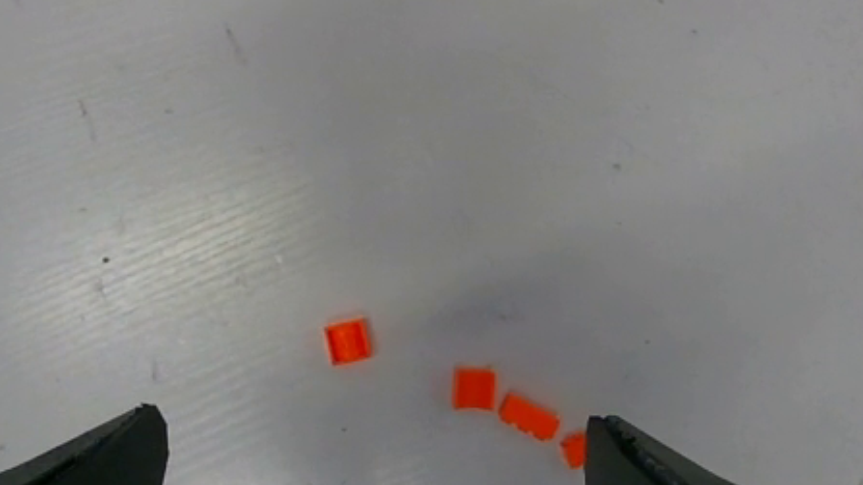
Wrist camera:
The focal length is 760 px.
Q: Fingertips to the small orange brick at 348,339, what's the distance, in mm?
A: 157 millimetres
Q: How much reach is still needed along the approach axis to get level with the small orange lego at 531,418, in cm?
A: 9.2 centimetres
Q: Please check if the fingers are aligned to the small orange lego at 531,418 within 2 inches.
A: no
